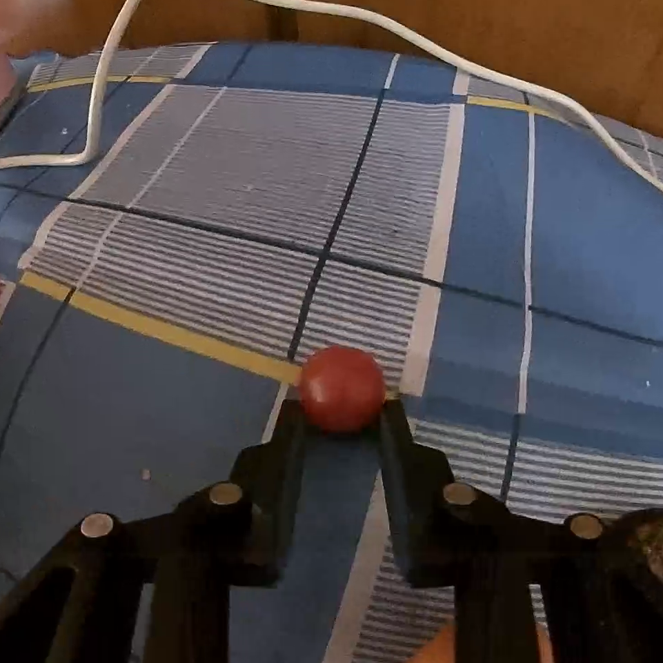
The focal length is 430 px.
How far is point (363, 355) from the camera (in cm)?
12.0
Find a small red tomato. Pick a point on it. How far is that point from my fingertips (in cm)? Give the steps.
Where the fingertips would meet: at (344, 416), depth ≈ 12.9 cm
Small red tomato: at (341, 388), depth ≈ 11.3 cm
Ahead = object depth - fingertip depth = 11.3 - 12.9 = -1.6 cm
Right of the fingertips ≈ -0.1 cm
Down from the fingertips ≈ -1.3 cm
Straight-line distance = sqrt(ahead^2 + right^2 + down^2) = sqrt((-1.6)^2 + (-0.1)^2 + (-1.3)^2) = 2.1 cm
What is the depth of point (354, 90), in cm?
20.9
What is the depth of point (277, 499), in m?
0.078
